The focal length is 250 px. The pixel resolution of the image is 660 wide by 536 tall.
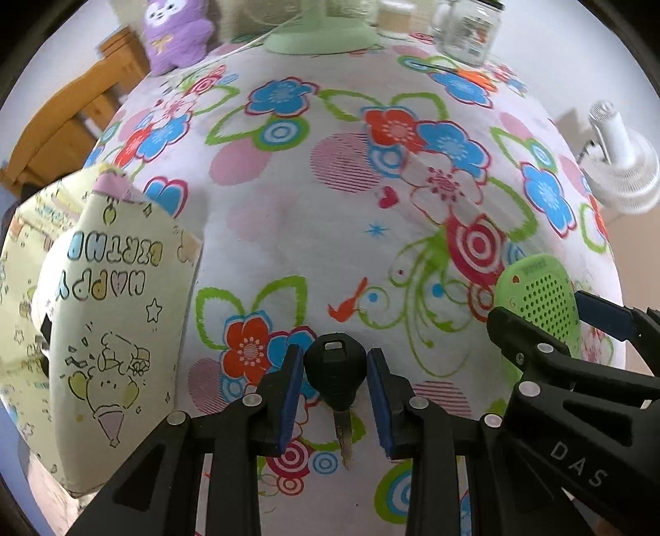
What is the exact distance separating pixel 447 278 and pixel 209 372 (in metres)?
0.163

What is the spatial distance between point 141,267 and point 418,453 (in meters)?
0.134

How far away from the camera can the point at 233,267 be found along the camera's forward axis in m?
0.156

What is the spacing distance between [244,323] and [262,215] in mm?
73

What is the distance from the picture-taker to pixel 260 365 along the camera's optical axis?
0.463 ft

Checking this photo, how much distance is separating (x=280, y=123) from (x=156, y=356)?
207mm

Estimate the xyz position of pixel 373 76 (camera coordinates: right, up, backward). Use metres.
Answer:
(0.046, 0.240, -0.209)

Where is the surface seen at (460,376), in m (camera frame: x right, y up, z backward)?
(0.079, -0.055, -0.136)

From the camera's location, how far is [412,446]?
2.39 inches

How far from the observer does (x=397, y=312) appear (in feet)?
0.483

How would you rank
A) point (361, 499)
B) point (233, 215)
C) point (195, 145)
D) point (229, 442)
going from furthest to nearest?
point (195, 145)
point (233, 215)
point (361, 499)
point (229, 442)

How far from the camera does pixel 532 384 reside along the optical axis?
0.053m

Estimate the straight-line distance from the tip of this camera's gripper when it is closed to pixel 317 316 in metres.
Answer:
0.026

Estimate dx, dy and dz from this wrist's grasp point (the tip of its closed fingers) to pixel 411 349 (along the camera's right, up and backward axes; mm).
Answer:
(47, -2, -11)

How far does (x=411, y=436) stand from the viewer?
63mm

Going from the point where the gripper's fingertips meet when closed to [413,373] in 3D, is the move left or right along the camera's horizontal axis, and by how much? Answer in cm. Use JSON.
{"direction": "right", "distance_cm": 4.8}

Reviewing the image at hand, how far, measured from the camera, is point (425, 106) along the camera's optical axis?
0.639 feet

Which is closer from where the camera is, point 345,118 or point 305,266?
point 305,266

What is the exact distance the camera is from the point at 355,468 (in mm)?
125

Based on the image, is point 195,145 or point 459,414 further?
point 195,145

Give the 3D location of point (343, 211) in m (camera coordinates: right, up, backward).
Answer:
(0.008, 0.051, -0.164)

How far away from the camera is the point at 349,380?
112 mm

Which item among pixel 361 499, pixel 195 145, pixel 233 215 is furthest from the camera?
pixel 195 145

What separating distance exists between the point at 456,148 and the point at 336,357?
20.0 cm

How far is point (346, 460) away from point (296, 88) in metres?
0.325

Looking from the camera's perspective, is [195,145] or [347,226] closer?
[347,226]

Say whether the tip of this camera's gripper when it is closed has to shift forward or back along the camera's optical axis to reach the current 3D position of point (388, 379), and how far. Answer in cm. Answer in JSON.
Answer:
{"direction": "back", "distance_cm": 4.1}
